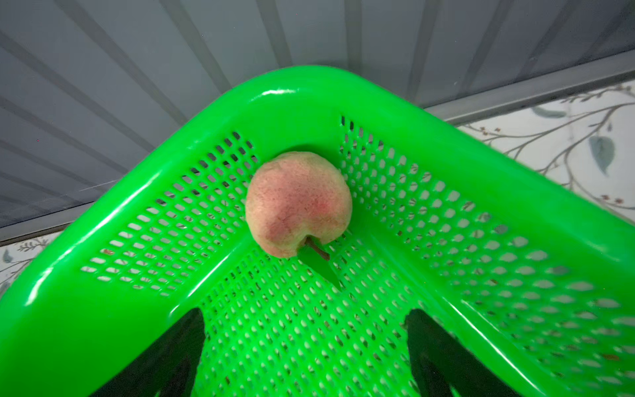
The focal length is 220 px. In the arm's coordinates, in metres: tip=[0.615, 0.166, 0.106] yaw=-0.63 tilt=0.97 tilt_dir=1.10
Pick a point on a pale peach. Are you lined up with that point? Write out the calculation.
Pale peach: pixel (298, 202)
Where the gripper would land, going straight down: (332, 322)
Offset right in the image: about -0.008 m
Offset up in the image: about 0.057 m
Image right, in the arm's axes = (cos(yaw), sin(yaw)) = (cos(-0.63), sin(-0.63)) = (0.808, -0.589)
Image up, in the arm's axes = (-sin(yaw), cos(yaw)) = (0.589, 0.808)
Move = offset right * image right + offset up * image up = -0.008 * (0.808, -0.589) + 0.057 * (0.589, 0.808) = (0.027, 0.051) m
Target = tip + move = (0.615, 0.166) + (0.027, 0.051) = (0.642, 0.217) m
Distance to move = sqrt(0.027^2 + 0.051^2) = 0.058 m
Lined up (within 0.02 m)? 0.058 >= 0.02, so no
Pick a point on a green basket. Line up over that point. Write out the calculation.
Green basket: pixel (104, 292)
Where the gripper would land, going straight down: (332, 322)
Offset right in the image: about -0.144 m
Offset up in the image: about 0.015 m
Image right, in the arm's axes = (cos(yaw), sin(yaw)) = (cos(-0.63), sin(-0.63)) = (0.808, -0.589)
Image up, in the arm's axes = (-sin(yaw), cos(yaw)) = (0.589, 0.808)
Move = offset right * image right + offset up * image up = -0.144 * (0.808, -0.589) + 0.015 * (0.589, 0.808) = (-0.108, 0.097) m
Target = tip + move = (0.615, 0.166) + (-0.108, 0.097) = (0.507, 0.263) m
Distance to move = sqrt((-0.108)^2 + 0.097^2) = 0.145 m
Lined up before moving (within 0.02 m)? 0.145 >= 0.02, so no
